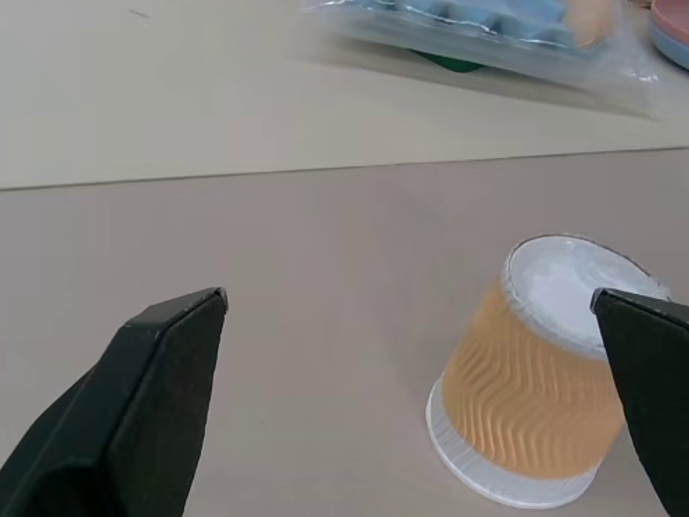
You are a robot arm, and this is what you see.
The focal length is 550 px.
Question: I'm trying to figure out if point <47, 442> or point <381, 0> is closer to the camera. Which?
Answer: Point <47, 442>

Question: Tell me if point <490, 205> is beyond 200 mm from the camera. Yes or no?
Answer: Yes

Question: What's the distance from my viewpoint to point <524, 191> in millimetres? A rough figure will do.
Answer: 346 mm

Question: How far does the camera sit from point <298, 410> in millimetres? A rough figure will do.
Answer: 212 mm

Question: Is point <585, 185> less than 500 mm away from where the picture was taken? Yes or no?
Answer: Yes

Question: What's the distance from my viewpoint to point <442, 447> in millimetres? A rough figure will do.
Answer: 204 mm

